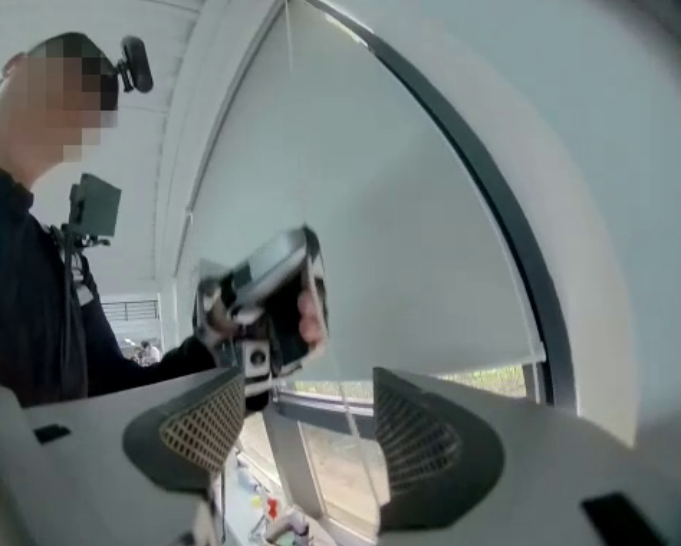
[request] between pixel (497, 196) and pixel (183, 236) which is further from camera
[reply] pixel (183, 236)
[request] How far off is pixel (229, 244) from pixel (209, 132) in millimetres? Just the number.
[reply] 784
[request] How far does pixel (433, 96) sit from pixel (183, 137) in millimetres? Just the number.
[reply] 1560
